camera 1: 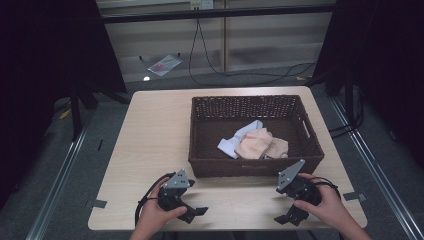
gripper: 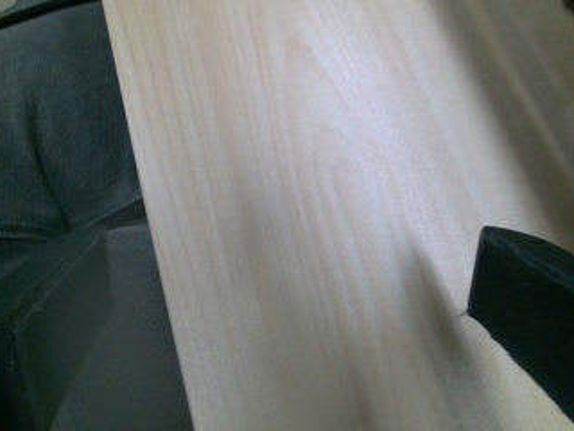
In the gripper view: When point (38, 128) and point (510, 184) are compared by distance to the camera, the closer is point (510, 184).
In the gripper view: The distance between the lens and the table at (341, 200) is 13.4 centimetres.
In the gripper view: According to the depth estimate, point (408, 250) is 12.9 centimetres from the camera.
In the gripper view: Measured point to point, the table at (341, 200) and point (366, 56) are 5.4 centimetres apart.
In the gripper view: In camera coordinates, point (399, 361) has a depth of 12.3 centimetres.
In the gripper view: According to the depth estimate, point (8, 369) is 5.4 centimetres from the camera.
